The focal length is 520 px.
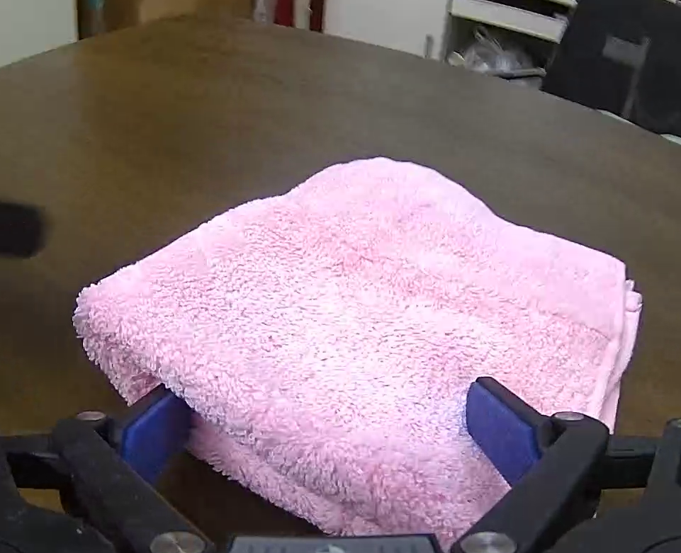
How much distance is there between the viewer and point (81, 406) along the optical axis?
0.535ft

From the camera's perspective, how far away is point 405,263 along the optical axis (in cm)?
17.2

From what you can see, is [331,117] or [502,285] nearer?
[502,285]

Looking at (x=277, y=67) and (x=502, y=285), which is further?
(x=277, y=67)

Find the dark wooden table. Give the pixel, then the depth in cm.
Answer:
(182, 103), 39.0 cm

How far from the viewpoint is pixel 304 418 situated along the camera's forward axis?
117 millimetres

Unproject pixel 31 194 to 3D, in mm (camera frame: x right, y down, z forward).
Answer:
(-180, -47, 267)

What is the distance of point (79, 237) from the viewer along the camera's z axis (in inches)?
9.45

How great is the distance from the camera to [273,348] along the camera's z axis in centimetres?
13.3

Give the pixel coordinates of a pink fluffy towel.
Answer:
(351, 316)

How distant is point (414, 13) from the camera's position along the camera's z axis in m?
1.42

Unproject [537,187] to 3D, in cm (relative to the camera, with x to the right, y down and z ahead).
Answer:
(13.2, -5.9, 33.2)

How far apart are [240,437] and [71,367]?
97 mm

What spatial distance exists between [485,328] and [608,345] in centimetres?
4.1

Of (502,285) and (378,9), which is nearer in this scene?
(502,285)

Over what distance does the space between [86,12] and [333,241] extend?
59.00 inches

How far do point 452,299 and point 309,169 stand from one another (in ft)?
0.58

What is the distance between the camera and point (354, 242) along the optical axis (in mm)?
175

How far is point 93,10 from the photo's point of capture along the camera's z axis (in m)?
1.17
